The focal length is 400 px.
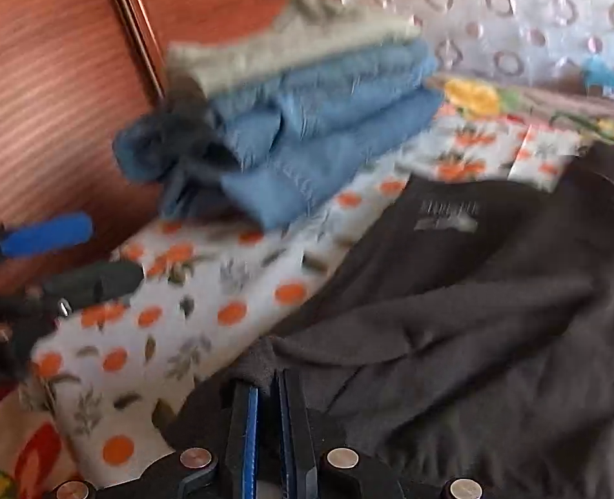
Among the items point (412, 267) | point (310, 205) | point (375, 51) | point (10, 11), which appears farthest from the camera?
point (10, 11)

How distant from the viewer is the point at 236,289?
0.771 ft

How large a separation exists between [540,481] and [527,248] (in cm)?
11.1

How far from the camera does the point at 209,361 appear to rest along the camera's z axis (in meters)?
0.193

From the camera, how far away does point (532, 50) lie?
4.998ft

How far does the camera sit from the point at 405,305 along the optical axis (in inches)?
6.30

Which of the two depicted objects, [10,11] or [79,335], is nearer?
[79,335]

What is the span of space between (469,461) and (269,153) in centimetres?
25.0

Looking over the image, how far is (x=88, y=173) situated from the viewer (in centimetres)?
71.2

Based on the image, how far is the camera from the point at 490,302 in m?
0.157

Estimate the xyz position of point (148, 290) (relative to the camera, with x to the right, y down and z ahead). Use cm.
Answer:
(-10.5, 2.7, 25.2)

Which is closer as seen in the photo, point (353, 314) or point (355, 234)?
point (353, 314)

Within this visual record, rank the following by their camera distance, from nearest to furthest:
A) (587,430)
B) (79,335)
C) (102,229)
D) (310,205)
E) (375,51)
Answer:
(587,430), (79,335), (310,205), (375,51), (102,229)

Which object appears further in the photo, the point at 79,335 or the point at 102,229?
the point at 102,229

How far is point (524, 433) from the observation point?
4.71 inches

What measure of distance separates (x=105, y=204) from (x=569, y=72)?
1.961 m

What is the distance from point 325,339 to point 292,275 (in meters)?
0.088

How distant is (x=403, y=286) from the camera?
18.7 cm

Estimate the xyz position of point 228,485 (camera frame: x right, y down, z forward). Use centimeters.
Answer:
(-1.4, 4.6, 6.7)

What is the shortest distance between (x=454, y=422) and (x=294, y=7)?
0.393 meters

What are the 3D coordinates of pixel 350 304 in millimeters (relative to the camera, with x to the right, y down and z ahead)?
(21, 25, 186)

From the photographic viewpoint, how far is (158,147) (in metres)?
0.329

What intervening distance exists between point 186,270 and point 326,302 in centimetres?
11.3
